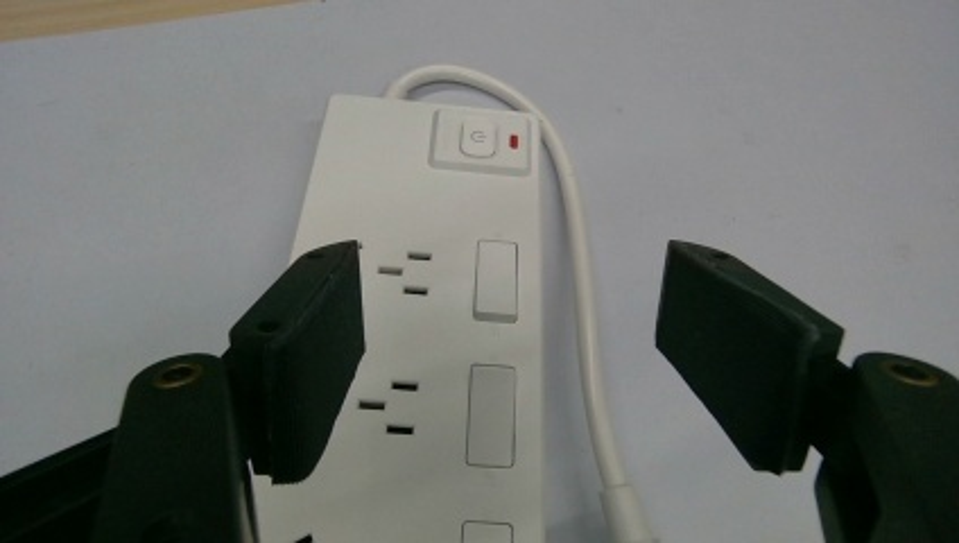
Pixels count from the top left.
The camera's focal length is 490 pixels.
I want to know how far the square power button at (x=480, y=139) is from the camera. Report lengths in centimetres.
Roughly 18.8 cm.

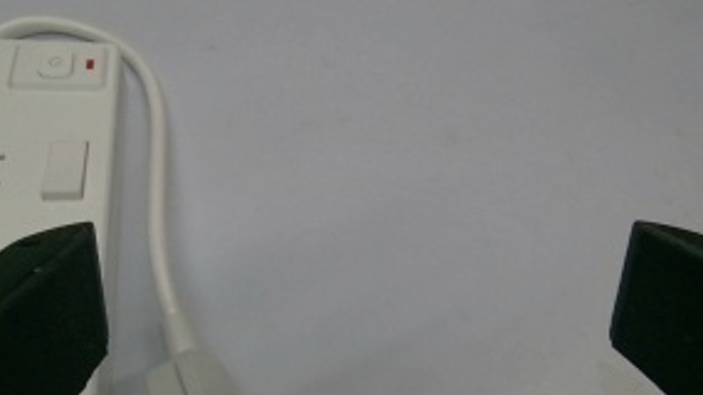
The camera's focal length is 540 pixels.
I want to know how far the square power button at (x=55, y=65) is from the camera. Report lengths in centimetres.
Roughly 22.8 cm.

